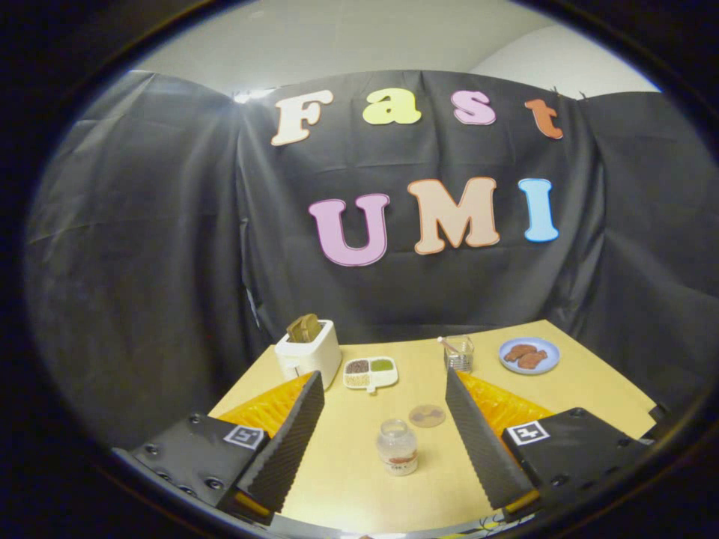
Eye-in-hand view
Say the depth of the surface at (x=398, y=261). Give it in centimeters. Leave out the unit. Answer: 90.2
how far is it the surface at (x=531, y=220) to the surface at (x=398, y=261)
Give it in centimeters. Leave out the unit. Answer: 57.9
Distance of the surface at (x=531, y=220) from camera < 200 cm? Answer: yes
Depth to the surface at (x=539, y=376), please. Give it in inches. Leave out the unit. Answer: 18.1
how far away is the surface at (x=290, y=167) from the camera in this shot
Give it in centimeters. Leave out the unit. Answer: 89.0
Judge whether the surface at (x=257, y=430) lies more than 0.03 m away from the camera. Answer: yes
